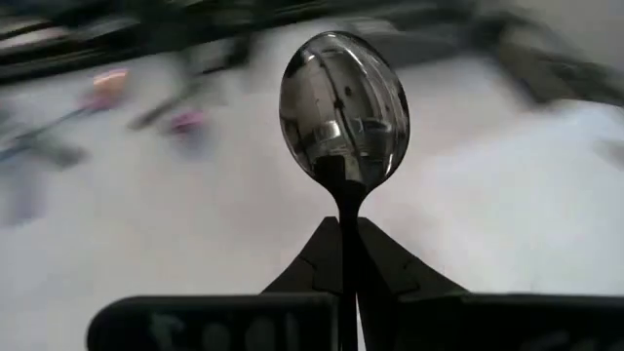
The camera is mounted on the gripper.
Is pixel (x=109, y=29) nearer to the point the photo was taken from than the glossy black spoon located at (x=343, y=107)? no
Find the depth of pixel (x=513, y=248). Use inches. 10.4
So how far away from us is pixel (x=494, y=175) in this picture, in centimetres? 30.2
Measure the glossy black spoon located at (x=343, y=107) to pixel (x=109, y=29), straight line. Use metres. 0.531
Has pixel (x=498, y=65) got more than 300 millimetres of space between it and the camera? yes
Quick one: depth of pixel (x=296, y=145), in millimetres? 107
